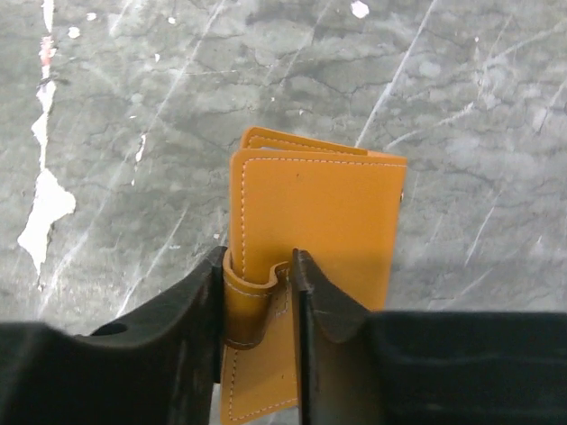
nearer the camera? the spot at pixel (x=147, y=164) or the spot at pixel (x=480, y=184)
The spot at pixel (x=147, y=164).
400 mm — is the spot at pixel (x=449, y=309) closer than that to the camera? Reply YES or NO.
YES.
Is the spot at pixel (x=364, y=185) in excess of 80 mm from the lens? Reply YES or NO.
YES.
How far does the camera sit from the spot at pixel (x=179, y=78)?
153 mm.
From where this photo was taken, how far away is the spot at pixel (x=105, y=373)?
45 mm.
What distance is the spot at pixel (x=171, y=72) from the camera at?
152 mm.
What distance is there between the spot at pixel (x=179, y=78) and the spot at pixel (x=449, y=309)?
164 mm.
